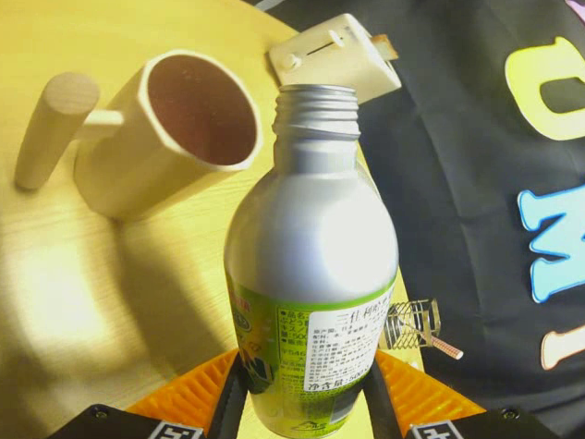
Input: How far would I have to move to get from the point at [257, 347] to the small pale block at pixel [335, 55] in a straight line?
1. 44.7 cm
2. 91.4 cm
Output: 1. 44.7 cm
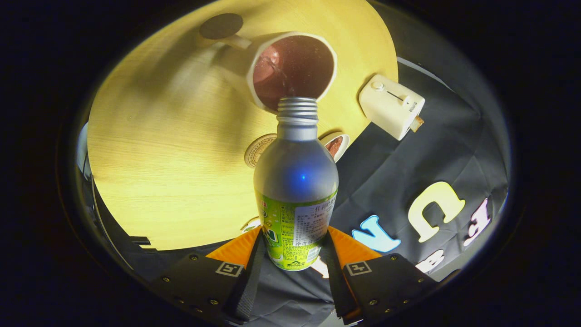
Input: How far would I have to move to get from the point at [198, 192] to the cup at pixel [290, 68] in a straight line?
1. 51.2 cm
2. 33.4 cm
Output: 2. 33.4 cm
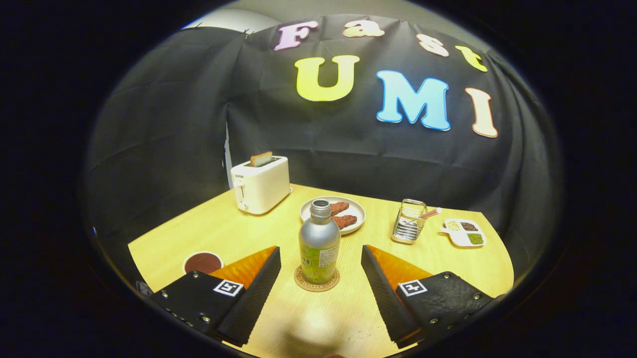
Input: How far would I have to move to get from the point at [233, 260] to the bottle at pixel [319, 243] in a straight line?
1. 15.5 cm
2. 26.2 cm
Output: 2. 26.2 cm
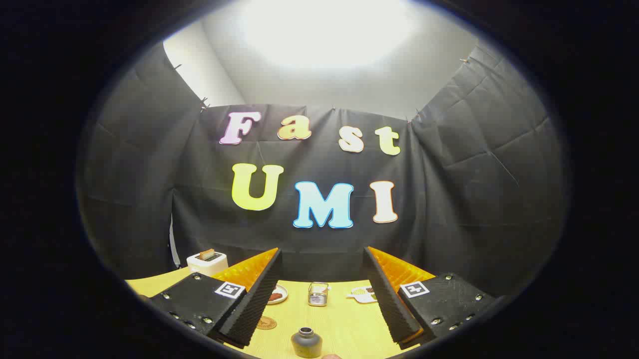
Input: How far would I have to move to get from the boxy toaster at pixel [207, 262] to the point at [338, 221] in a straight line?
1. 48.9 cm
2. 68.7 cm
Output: 2. 68.7 cm
